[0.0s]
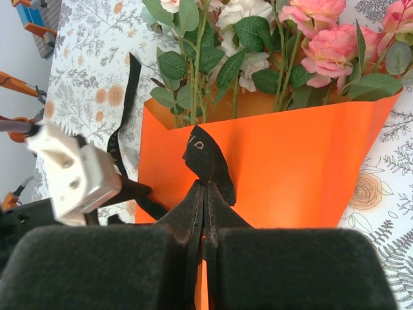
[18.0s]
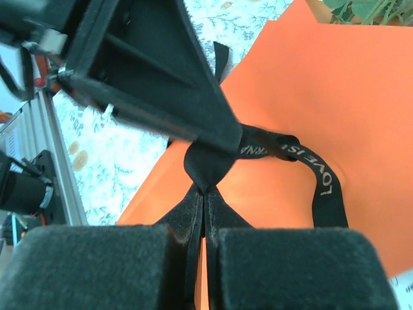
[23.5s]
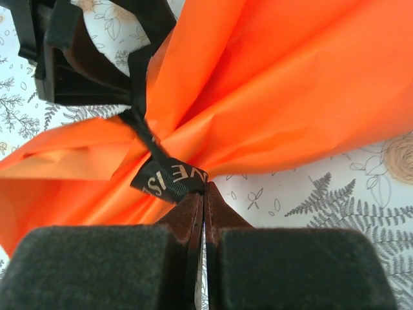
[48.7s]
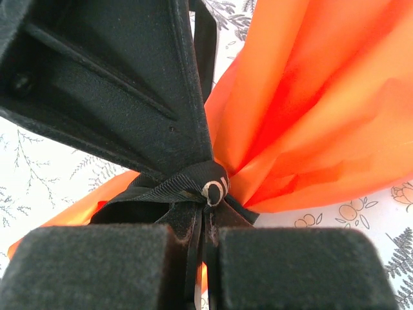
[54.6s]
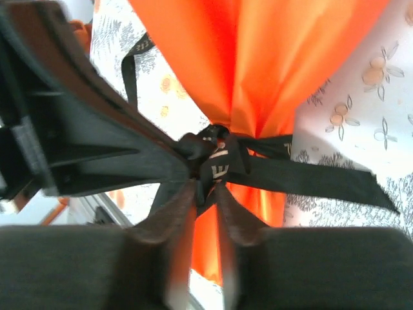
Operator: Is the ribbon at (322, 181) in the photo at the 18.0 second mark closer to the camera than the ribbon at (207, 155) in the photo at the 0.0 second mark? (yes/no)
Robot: No.
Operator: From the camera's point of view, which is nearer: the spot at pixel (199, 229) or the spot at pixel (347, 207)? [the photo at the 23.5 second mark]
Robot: spot at pixel (199, 229)
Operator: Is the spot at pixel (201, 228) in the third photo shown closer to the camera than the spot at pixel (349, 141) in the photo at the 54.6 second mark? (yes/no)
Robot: Yes.
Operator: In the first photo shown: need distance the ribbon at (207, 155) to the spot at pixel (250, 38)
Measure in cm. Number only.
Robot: 19.3
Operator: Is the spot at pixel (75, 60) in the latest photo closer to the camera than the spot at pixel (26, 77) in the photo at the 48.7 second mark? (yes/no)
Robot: No.
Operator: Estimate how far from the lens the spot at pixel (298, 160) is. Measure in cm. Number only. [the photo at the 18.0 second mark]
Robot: 22.7
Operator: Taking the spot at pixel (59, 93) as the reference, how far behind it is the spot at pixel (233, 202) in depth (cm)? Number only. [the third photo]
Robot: 3.4
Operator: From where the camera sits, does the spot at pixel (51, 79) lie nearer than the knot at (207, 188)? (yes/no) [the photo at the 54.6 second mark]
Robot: Yes.
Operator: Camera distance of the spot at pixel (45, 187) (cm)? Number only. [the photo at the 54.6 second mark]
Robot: 14.4
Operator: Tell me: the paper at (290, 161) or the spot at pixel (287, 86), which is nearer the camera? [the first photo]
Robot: paper at (290, 161)
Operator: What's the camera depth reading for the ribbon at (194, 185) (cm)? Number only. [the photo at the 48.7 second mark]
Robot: 9.3
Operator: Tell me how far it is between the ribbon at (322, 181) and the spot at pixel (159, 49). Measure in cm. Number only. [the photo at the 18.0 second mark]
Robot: 16.1
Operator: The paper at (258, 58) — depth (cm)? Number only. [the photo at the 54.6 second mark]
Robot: 16.5
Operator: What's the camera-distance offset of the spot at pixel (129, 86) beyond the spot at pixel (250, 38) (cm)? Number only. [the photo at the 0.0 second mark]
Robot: 16.1
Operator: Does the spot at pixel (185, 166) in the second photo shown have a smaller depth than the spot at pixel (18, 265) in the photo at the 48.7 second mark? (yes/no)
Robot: No.
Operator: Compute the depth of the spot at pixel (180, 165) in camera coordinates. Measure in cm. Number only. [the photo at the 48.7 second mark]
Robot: 9.3
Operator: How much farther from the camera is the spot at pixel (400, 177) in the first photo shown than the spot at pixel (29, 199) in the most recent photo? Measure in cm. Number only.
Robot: 11.5
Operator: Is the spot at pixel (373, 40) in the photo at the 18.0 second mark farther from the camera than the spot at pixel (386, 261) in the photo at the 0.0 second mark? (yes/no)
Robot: No.
